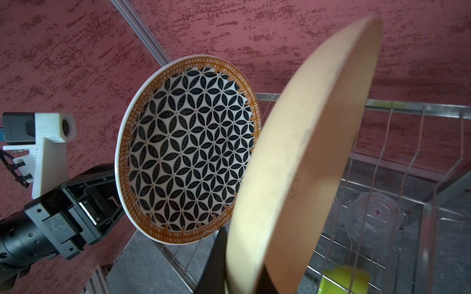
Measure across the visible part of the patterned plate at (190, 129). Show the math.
Actual size ≈ 18.8 cm
Opposite edges: (153, 238), (214, 57)
Apparent size = √((214 − 153)² + (238 − 57)²) = 191 px
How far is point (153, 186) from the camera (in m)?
0.18
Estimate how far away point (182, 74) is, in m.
0.17
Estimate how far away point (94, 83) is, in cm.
51.4
